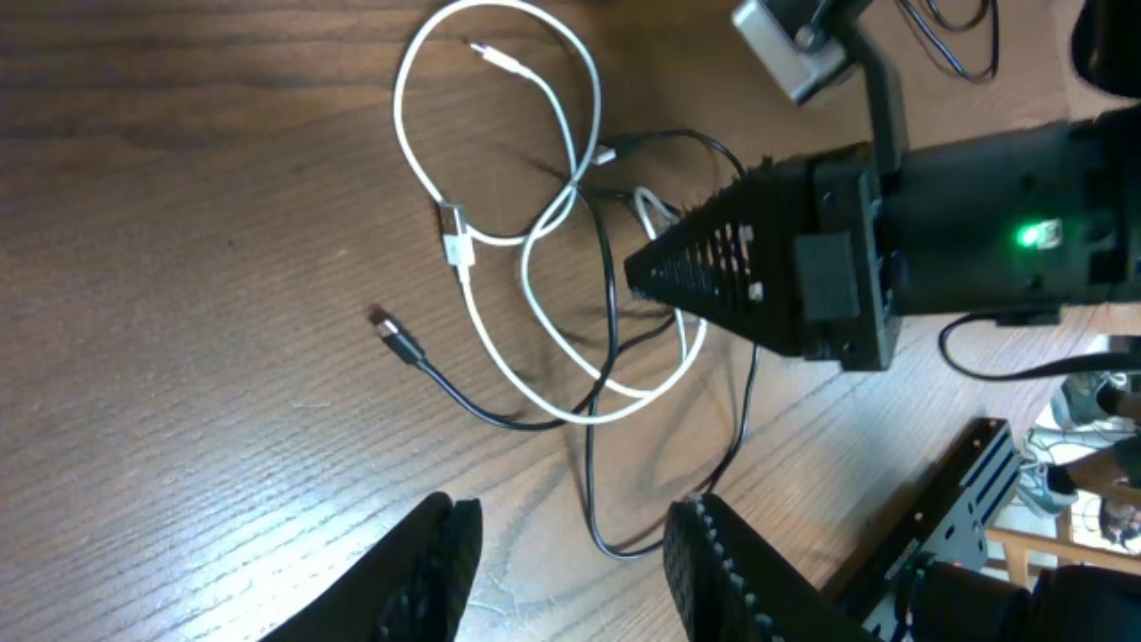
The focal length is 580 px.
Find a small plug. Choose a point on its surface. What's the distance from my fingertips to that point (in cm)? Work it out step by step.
Where the fingertips would meet: pixel (569, 527), depth ~ 9.5 cm
Small plug: pixel (394, 336), depth ~ 24.1 cm
Ahead = object depth - fingertip depth = 24.1 - 9.5 = 14.6 cm
Right of the fingertips ~ -7.4 cm
Down from the fingertips ~ -2.8 cm
Straight-line distance = sqrt(ahead**2 + right**2 + down**2) = sqrt(14.6**2 + (-7.4)**2 + (-2.8)**2) = 16.6 cm
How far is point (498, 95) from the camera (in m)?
0.271
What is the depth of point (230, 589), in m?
0.208
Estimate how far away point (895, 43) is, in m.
0.459
